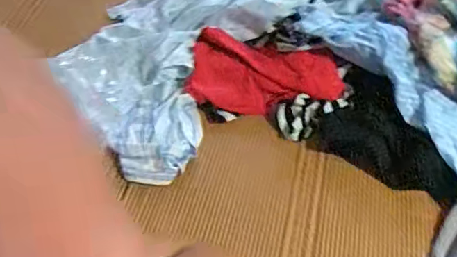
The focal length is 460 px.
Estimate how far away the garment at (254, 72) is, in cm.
83.5
